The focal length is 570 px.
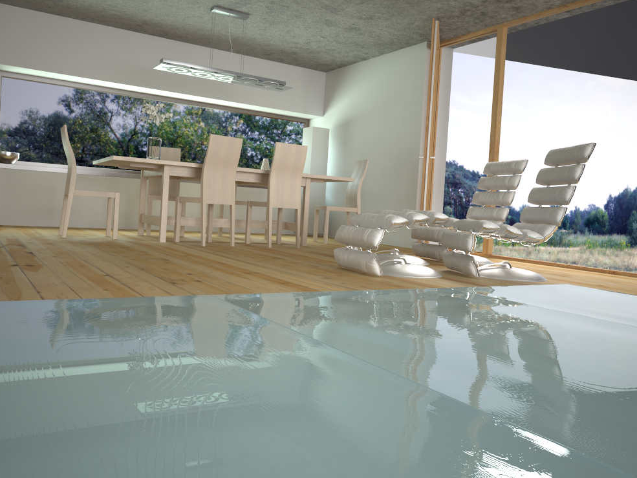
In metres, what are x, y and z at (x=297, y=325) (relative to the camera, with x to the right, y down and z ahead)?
(-0.07, 0.30, 1.99)

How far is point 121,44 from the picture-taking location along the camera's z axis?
273 inches

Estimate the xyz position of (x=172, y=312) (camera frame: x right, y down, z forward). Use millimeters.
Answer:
(-523, 264, 2069)

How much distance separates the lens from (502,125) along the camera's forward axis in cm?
592

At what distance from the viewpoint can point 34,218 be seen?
6592 mm

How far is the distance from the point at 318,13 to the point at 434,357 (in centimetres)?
507

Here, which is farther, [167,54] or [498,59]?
[167,54]

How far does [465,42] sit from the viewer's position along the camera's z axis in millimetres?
6631

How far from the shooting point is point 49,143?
699 centimetres

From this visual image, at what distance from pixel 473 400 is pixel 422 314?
3.49ft

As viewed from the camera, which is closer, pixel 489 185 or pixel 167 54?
pixel 489 185

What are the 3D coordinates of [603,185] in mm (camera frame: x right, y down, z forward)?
(2485, -463, 4990)

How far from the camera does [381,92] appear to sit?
24.2 feet

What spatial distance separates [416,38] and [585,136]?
2395 mm

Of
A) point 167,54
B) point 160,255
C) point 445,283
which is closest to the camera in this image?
point 445,283

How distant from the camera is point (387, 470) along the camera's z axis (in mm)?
920

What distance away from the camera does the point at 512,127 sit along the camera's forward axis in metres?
5.81

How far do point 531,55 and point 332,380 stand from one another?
520 centimetres

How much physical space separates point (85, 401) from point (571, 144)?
16.8ft

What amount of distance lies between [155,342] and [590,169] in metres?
4.60

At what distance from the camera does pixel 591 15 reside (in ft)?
16.7

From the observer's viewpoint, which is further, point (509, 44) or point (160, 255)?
point (509, 44)

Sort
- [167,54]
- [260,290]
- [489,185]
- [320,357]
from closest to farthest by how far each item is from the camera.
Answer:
1. [320,357]
2. [260,290]
3. [489,185]
4. [167,54]
